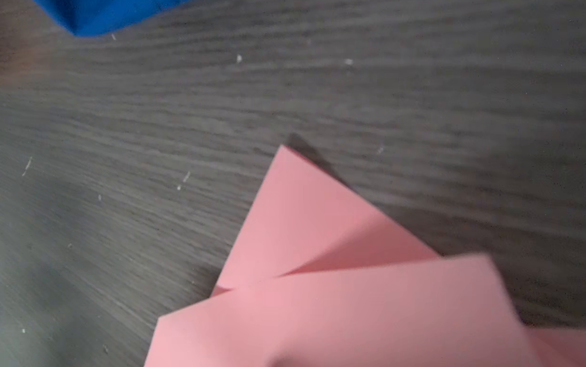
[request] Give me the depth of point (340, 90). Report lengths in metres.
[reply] 0.076 m
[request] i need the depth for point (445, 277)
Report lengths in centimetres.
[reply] 6.7 cm
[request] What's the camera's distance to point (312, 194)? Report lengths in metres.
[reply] 0.081 m
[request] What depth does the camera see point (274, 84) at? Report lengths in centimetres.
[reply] 8.5 cm
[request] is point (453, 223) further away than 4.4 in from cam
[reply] no
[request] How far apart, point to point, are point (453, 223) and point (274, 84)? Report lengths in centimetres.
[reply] 5.3 cm
